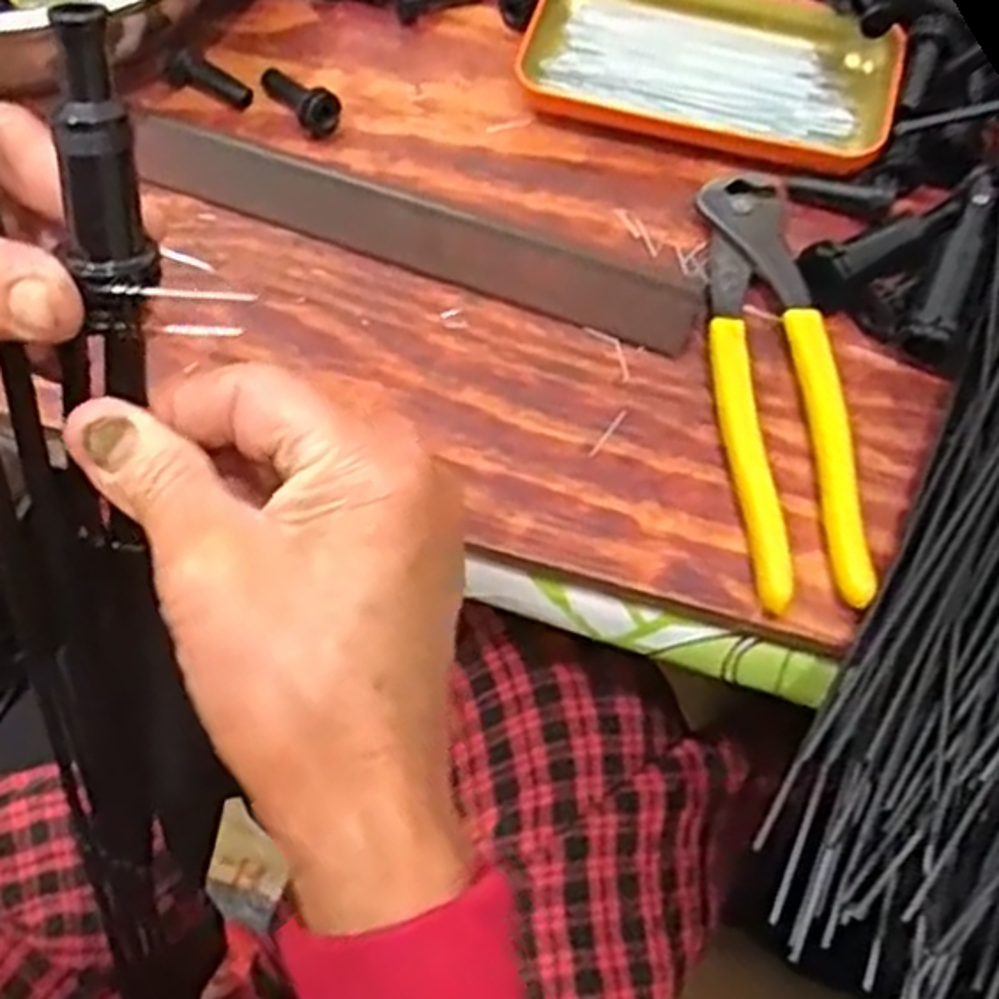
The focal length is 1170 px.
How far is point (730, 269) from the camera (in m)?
0.401
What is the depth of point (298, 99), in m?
0.473
